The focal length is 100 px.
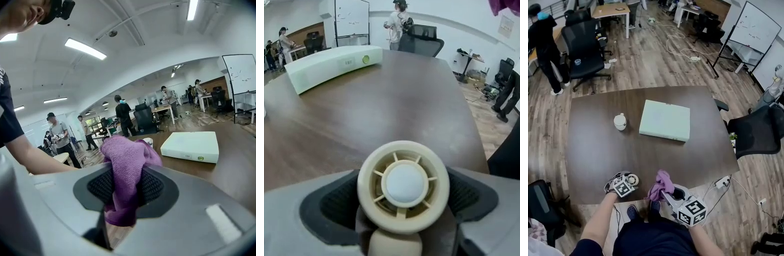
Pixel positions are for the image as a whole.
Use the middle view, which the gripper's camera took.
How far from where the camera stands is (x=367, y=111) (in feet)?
0.600

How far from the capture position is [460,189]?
0.256 feet

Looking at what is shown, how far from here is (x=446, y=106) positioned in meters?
0.205

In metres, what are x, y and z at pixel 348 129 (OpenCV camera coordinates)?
(-0.067, 0.004, 0.154)

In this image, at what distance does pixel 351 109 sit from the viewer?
18.5cm

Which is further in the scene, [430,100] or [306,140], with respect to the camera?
[430,100]

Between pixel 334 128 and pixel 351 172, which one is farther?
pixel 334 128

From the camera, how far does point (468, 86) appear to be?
2078 millimetres

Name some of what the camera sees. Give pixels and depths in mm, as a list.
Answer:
- small fan [403, 186]: 88 mm

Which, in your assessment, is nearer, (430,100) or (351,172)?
(351,172)

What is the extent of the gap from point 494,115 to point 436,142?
2.254 m

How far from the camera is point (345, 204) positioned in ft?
0.273

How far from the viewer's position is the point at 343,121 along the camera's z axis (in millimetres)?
165

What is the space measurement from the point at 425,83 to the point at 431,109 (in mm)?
127

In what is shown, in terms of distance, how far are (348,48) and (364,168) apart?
1.482 feet

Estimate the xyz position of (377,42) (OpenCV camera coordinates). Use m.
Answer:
(-0.462, -2.459, 2.430)

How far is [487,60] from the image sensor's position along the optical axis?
1.844 meters

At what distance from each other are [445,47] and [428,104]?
3126mm
